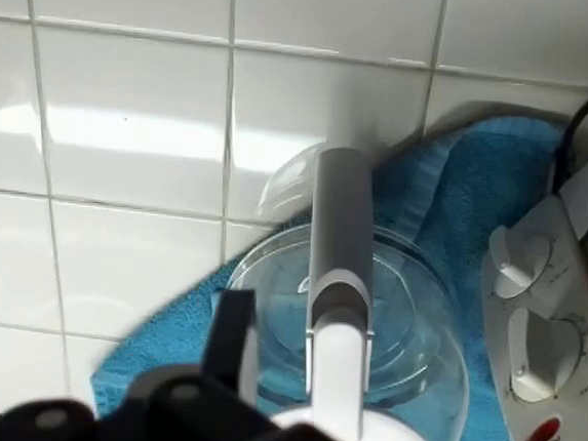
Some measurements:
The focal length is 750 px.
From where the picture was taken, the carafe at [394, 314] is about 44.6 centimetres away.
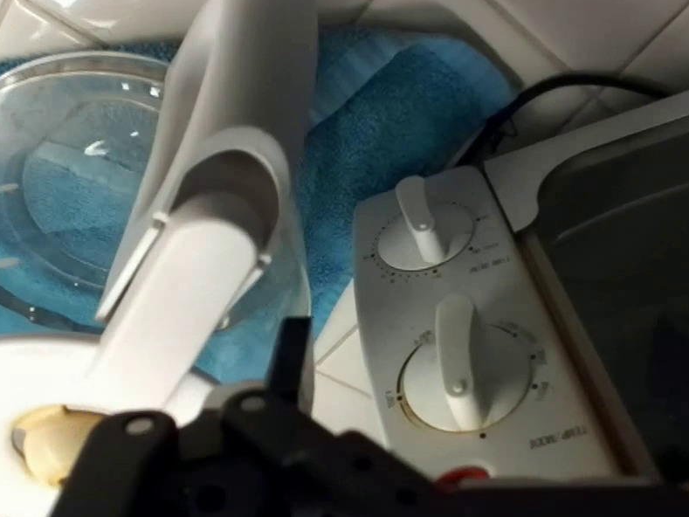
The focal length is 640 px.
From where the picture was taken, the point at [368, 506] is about 8.3 centimetres away.
